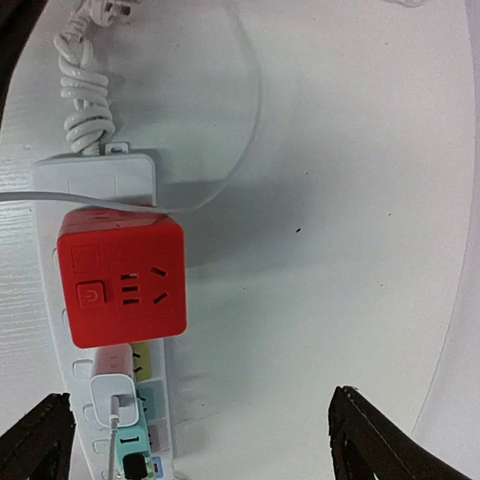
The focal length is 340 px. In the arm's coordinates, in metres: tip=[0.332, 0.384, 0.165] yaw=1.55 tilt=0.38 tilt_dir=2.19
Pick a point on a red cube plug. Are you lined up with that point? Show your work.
Red cube plug: pixel (123, 275)
Going straight down, the gripper lands at: (148, 311)
Error right in the picture ≈ -0.011 m
Error up in the picture ≈ 0.021 m
Picture right, in the arm's axes = (cos(yaw), sin(yaw)) = (cos(1.55), sin(1.55)) = (0.021, 1.000)
Picture up, in the arm's axes = (-sin(yaw), cos(yaw)) = (-1.000, 0.021)
Move = error right × picture right + error up × picture up = -0.011 × (0.021, 1.000) + 0.021 × (-1.000, 0.021) = (-0.021, -0.011) m
New position = tip + move = (0.332, 0.384) + (-0.021, -0.011) = (0.311, 0.373) m
Distance to move = √((-0.021)² + (-0.011)²) = 0.024 m
Lined up (within 0.02 m)? 0.024 ≥ 0.02, so no
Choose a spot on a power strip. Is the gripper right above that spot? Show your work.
Power strip: pixel (93, 179)
Going straight down, the gripper lands at: (148, 311)
Error right in the picture ≈ -0.021 m
Error up in the picture ≈ 0.064 m
Picture right, in the arm's axes = (cos(yaw), sin(yaw)) = (cos(1.55), sin(1.55)) = (0.021, 1.000)
Picture up, in the arm's axes = (-sin(yaw), cos(yaw)) = (-1.000, 0.021)
Move = error right × picture right + error up × picture up = -0.021 × (0.021, 1.000) + 0.064 × (-1.000, 0.021) = (-0.064, -0.020) m
New position = tip + move = (0.332, 0.384) + (-0.064, -0.020) = (0.268, 0.364) m
Distance to move = √((-0.064)² + (-0.020)²) = 0.067 m
Lined up (within 0.02 m)? 0.067 ≥ 0.02, so no
